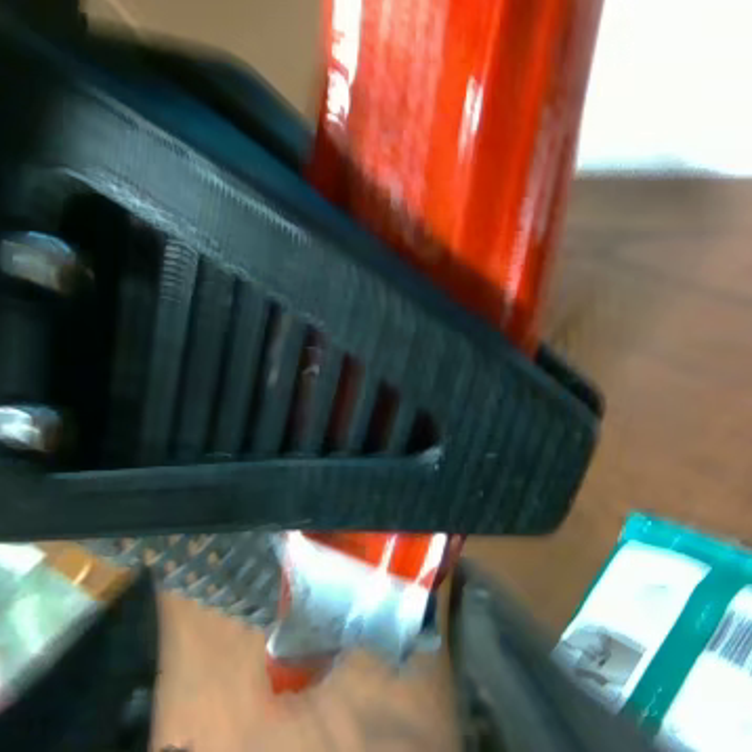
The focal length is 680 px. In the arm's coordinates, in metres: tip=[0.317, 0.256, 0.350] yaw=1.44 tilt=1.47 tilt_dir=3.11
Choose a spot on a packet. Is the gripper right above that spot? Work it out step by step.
Packet: at (711, 633)
Going straight down, the gripper lands at: (290, 620)
Error right in the image ≈ 0.005 m
Error up in the image ≈ 0.180 m
Image right, in the arm's axes = (cos(yaw), sin(yaw)) = (cos(1.44), sin(1.44)) = (0.130, 0.991)
Image up, in the arm's axes = (-sin(yaw), cos(yaw)) = (-0.991, 0.130)
Move = error right * image right + error up * image up = 0.005 * (0.130, 0.991) + 0.180 * (-0.991, 0.130) = (-0.178, 0.028) m
New position = tip + move = (0.317, 0.256) + (-0.178, 0.028) = (0.139, 0.284) m
Distance to move = sqrt((-0.178)^2 + 0.028^2) = 0.180 m
Lined up (within 0.02 m)? 0.180 >= 0.02, so no
